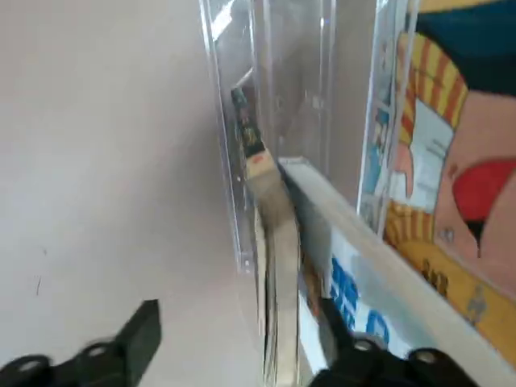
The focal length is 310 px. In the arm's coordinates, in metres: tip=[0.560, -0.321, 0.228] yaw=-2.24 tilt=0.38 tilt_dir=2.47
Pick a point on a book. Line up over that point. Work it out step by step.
Book: pixel (273, 243)
Where the gripper would land: (251, 149)
Offset right in the image: about 0.015 m
Offset up in the image: about 0.031 m, after correcting for the viewing angle (in raw pixels, the point is below the landing spot)
Image right, in the arm's axes = (cos(yaw), sin(yaw)) = (cos(-2.24), sin(-2.24)) = (-0.620, -0.784)
Image up, in the arm's axes = (-sin(yaw), cos(yaw)) = (0.784, -0.620)
Move = offset right * image right + offset up * image up = 0.015 * (-0.620, -0.784) + 0.031 * (0.784, -0.620) = (0.015, -0.031) m
New position = tip + move = (0.560, -0.321) + (0.015, -0.031) = (0.575, -0.352) m
Length of the move = sqrt(0.015^2 + (-0.031)^2) = 0.034 m
Lined up already (within 0.02 m)? 0.034 >= 0.02, so no
